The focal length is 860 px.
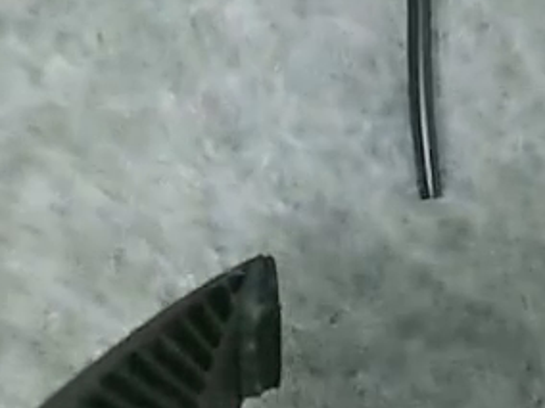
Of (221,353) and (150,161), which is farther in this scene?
(150,161)

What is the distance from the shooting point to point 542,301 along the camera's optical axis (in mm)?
144

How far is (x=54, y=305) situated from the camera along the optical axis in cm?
13.8

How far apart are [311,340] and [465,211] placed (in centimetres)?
3.3

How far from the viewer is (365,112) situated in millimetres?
140

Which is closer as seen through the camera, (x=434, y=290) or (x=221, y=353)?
(x=221, y=353)

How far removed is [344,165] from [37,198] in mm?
48

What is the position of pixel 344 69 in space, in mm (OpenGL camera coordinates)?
(12, 22, -140)

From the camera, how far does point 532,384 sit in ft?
0.475

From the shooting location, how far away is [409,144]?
14.1cm

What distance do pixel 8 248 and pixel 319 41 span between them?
0.058 metres

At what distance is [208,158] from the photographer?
0.139 m

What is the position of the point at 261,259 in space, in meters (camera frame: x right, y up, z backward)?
(-0.002, -0.008, -0.131)

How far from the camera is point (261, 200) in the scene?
0.140 m

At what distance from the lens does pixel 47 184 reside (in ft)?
0.451
